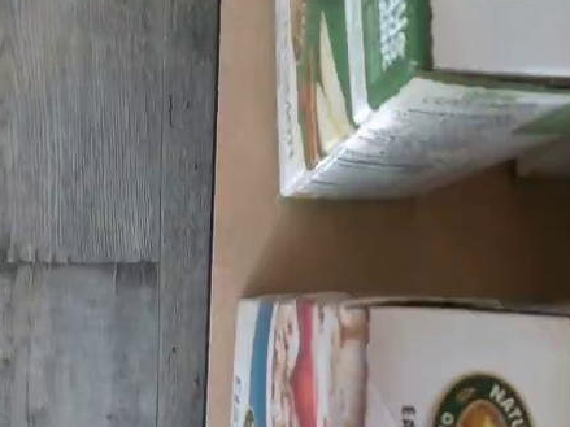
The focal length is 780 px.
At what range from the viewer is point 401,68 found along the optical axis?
6.33 inches

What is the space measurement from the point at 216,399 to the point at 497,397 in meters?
0.210

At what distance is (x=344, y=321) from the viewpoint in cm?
15.0

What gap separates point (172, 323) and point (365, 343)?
0.931ft

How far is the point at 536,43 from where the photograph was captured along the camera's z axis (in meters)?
0.159

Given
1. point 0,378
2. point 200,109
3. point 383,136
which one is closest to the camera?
point 383,136

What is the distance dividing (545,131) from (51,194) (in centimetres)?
29.0

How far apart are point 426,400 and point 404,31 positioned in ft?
0.240

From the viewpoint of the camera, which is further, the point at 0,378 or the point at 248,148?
the point at 0,378

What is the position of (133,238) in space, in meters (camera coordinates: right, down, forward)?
(-0.082, 0.013, 0.422)

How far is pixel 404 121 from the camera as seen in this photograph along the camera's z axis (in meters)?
0.192

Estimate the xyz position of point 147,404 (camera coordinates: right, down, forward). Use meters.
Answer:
(-0.072, 0.100, 0.413)

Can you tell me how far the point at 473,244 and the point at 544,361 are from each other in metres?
0.209

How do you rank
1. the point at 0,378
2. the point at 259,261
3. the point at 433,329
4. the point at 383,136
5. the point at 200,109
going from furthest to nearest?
the point at 200,109, the point at 0,378, the point at 259,261, the point at 383,136, the point at 433,329

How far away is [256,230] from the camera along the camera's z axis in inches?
13.77

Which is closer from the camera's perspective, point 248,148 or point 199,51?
point 248,148

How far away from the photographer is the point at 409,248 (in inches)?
13.91

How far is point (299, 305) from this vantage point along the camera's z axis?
20.0 cm

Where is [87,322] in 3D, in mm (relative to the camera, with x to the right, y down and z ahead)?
(-104, 57, 415)

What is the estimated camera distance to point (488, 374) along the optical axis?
14.9 centimetres

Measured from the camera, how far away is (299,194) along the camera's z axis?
33.7 cm

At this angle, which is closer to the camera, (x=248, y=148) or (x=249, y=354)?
(x=249, y=354)

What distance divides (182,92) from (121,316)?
0.413 ft
